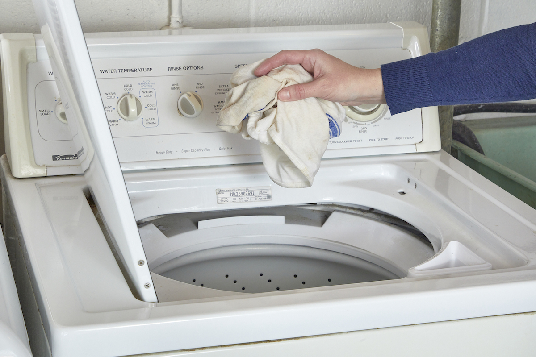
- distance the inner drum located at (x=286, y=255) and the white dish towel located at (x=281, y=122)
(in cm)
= 29.1
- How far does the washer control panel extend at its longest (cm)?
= 60.9
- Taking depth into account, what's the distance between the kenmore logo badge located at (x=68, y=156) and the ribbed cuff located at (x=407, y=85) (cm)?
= 52.1
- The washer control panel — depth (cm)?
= 110.1
